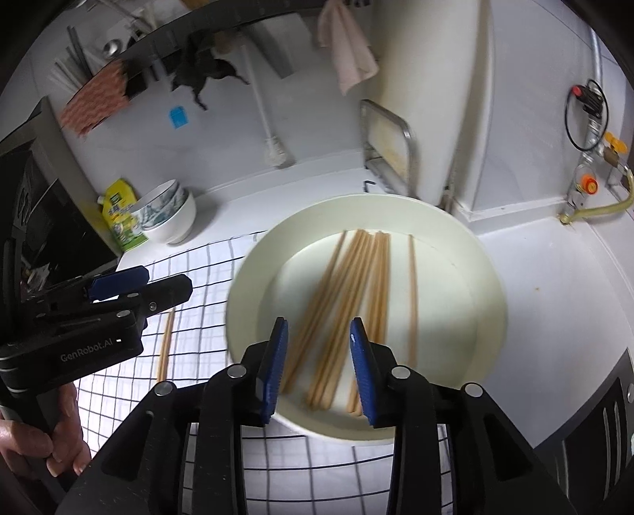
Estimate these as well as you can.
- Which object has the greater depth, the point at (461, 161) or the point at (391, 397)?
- The point at (461, 161).
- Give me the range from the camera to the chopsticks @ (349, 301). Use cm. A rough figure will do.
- 28 centimetres.
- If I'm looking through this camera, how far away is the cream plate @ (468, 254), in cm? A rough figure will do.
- 25 centimetres.
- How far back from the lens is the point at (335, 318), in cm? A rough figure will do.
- 27 centimetres.
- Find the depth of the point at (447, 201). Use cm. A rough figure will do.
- 33 centimetres.
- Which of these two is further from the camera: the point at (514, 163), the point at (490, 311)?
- The point at (514, 163).
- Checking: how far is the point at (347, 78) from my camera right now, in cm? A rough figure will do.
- 28 centimetres.
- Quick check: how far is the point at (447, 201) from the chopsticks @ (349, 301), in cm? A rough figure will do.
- 23 centimetres.
